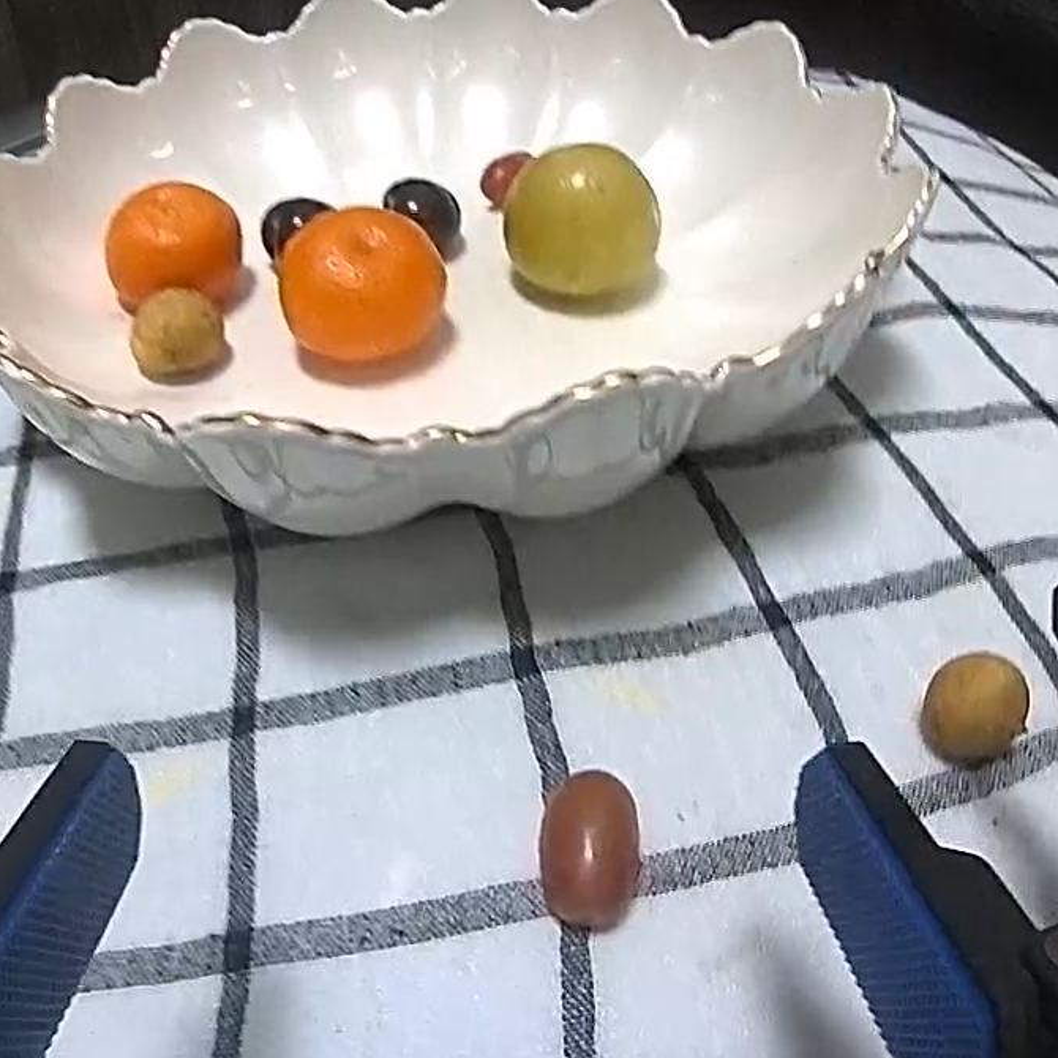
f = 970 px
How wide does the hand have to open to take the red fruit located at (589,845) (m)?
about 0.018 m
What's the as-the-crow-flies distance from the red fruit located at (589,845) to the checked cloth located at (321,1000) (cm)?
about 5.6 cm
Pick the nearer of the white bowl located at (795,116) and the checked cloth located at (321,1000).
the checked cloth
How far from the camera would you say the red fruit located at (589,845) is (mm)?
about 161 mm
